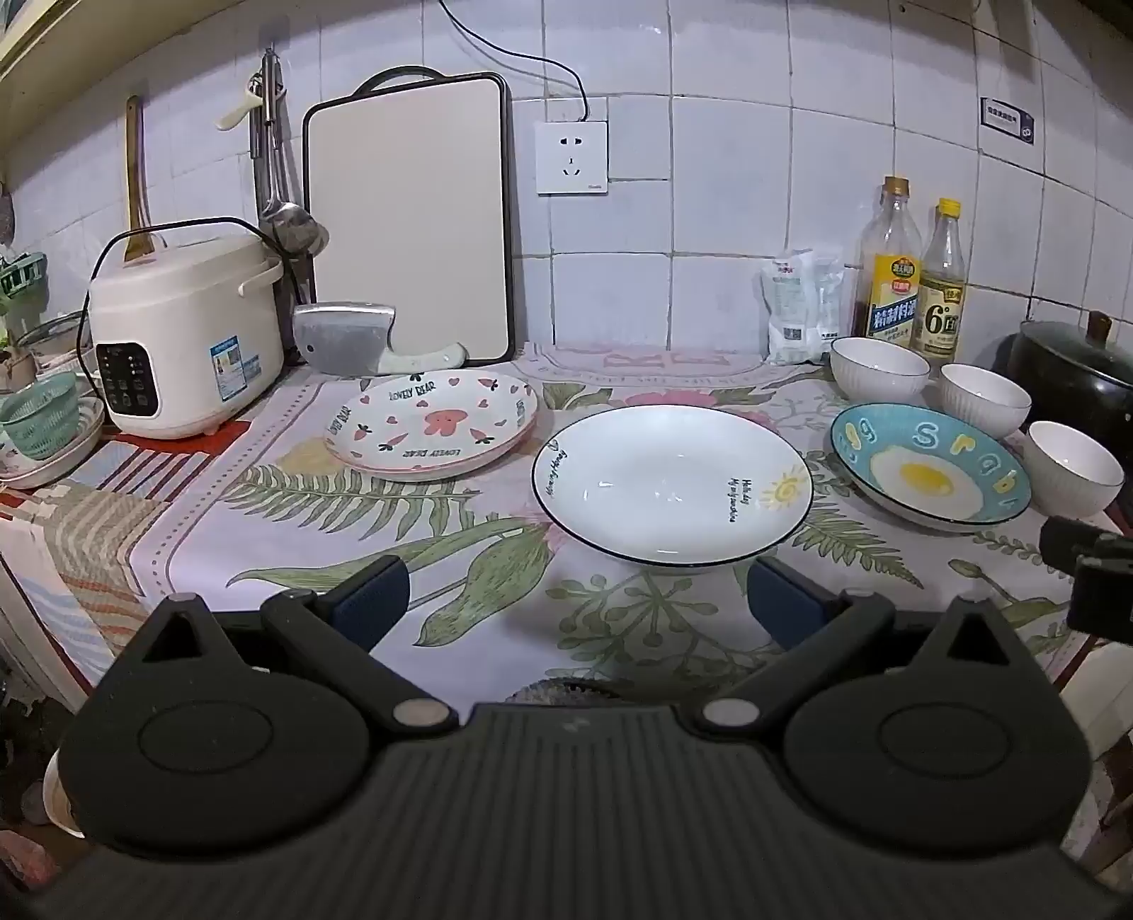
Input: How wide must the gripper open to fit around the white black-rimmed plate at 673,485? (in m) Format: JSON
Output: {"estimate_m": 0.200}
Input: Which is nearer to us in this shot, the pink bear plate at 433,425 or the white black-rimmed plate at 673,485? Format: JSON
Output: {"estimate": "white black-rimmed plate"}
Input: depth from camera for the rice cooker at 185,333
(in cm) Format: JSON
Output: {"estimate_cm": 44.5}
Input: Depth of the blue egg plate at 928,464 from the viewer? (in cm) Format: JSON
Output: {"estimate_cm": 40.6}
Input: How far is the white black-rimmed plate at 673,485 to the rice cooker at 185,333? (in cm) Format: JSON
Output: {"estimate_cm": 51.4}
